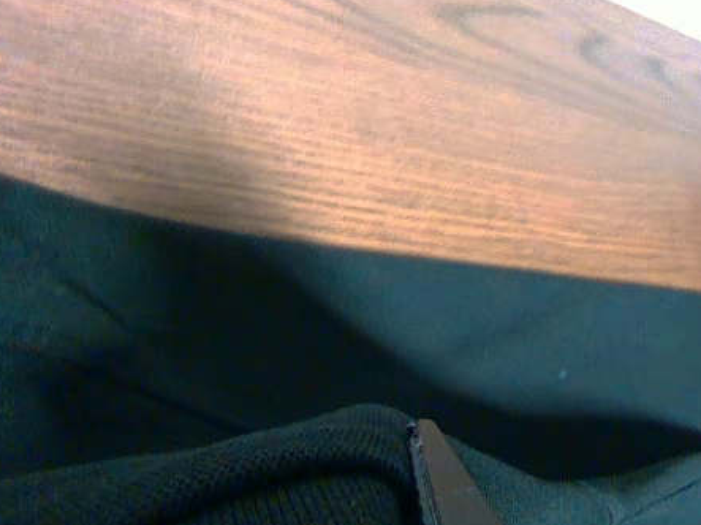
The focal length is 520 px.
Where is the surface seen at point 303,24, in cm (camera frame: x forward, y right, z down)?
(28.2, -2.5, -12.9)

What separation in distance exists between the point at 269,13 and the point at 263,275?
0.153m

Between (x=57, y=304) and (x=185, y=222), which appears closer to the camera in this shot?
(x=57, y=304)

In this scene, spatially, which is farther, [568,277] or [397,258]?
[568,277]

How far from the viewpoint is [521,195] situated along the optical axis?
0.974ft

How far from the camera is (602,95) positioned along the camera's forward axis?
38.1 centimetres

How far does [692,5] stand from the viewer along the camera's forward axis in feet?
1.539

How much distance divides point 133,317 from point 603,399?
0.222 metres

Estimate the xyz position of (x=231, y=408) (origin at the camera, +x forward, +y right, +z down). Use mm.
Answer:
(180, -40, 50)

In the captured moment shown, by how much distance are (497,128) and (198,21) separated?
17.8 centimetres

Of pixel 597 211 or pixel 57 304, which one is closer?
pixel 57 304

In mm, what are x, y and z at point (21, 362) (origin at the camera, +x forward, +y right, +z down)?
(160, -97, 30)

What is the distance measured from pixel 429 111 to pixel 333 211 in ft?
0.326

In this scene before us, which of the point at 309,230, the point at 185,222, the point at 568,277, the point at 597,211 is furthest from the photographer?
the point at 597,211

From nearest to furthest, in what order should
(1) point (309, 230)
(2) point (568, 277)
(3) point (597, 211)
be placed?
(1) point (309, 230), (2) point (568, 277), (3) point (597, 211)

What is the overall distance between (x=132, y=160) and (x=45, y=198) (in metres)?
0.036

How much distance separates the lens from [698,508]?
23.6 centimetres

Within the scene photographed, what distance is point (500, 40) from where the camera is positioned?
0.355m

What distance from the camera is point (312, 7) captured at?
29.1cm

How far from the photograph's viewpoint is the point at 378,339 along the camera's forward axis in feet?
0.712

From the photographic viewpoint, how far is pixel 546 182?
0.311m

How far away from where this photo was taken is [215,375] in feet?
0.601
